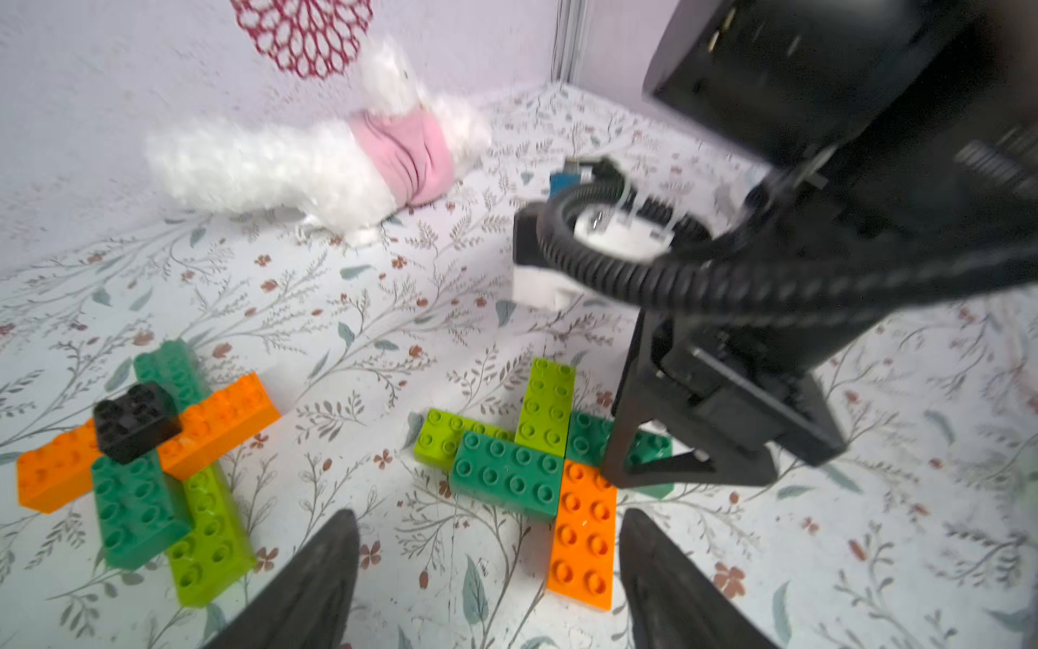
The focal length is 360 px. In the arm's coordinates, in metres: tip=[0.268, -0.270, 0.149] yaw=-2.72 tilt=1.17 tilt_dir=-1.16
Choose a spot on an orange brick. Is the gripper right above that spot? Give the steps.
Orange brick: at (585, 528)
Spot straight below the gripper: (489, 592)
Offset right in the picture: about 0.053 m
Offset up in the picture: about 0.026 m
Picture right, in the arm's axes = (cos(yaw), sin(yaw)) = (cos(-2.72), sin(-2.72)) = (-0.912, -0.409)
Picture up, in the arm's axes = (-sin(yaw), cos(yaw)) = (0.409, -0.912)
Move = offset right * picture right + offset up * picture up = 0.053 * (-0.912, -0.409) + 0.026 * (0.409, -0.912) = (-0.038, -0.045) m
New position = tip + move = (0.268, -0.270) + (-0.038, -0.045) = (0.230, -0.315) m
Distance to move = sqrt((-0.038)^2 + (-0.045)^2) = 0.059 m
Lined up (within 0.02 m)? 0.059 >= 0.02, so no
